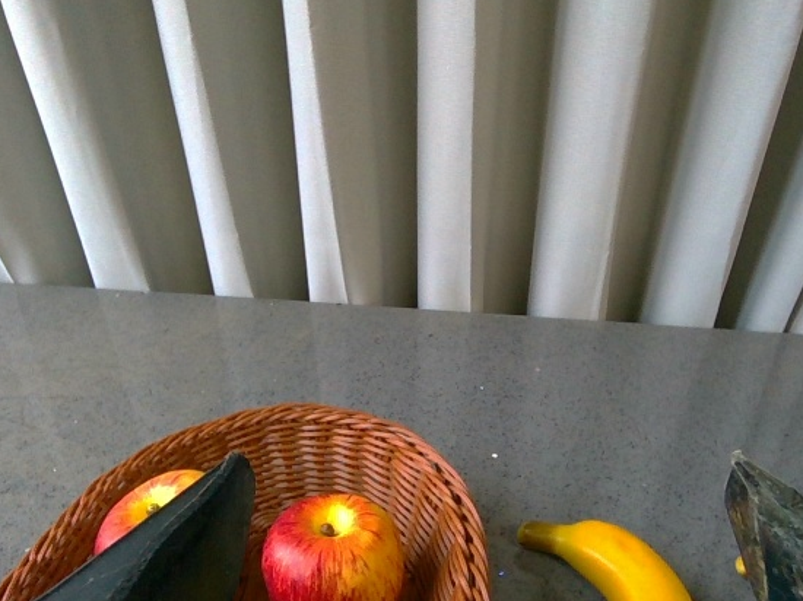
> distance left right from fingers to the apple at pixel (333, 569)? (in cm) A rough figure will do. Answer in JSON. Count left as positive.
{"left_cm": 6}
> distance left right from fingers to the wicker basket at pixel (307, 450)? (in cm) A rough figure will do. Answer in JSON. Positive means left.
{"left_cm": 9}
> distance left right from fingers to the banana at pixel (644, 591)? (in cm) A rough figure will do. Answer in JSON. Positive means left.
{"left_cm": -11}
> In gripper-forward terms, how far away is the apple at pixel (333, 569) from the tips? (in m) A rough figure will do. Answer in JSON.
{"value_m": 0.11}
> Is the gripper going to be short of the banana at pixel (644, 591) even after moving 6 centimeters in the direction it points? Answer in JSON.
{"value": true}
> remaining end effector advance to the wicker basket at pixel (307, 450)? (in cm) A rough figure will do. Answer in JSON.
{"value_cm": 24}
